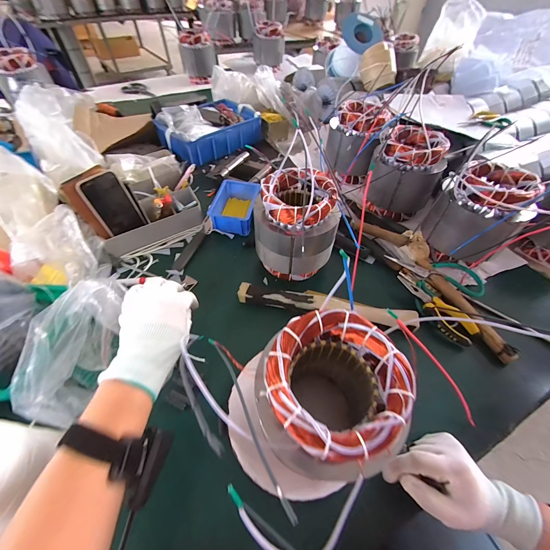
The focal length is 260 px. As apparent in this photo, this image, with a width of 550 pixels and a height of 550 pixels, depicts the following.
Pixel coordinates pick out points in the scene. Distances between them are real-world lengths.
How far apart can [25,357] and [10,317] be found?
0.251ft

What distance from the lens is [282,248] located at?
0.470m

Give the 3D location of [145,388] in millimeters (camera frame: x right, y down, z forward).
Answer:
(-137, 120, 278)

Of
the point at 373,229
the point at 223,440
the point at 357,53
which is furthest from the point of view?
the point at 357,53

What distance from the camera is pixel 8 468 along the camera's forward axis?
24.9 cm

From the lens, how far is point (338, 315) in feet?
0.931

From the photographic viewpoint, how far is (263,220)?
470mm

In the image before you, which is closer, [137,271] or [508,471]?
[137,271]

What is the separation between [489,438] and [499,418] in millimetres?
38

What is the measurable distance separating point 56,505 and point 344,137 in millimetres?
815

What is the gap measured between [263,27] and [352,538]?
1.936 meters

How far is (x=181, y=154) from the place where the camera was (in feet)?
2.686

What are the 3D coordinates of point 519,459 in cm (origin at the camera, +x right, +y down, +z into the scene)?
(90.0, 67.9, 96.8)

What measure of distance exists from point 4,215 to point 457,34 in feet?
5.075

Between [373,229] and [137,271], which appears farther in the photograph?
[373,229]

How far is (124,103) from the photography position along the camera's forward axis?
114.6cm

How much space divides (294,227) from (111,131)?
982 mm

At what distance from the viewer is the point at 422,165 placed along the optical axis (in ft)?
1.910

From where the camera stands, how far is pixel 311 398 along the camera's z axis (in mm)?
364

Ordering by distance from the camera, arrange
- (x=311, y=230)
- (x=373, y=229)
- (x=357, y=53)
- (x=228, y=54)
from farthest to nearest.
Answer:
(x=228, y=54), (x=357, y=53), (x=373, y=229), (x=311, y=230)

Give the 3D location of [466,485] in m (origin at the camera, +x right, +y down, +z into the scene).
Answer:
(0.207, 0.227, 0.285)

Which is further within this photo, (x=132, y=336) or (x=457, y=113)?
(x=457, y=113)

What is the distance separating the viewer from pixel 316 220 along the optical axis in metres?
0.434
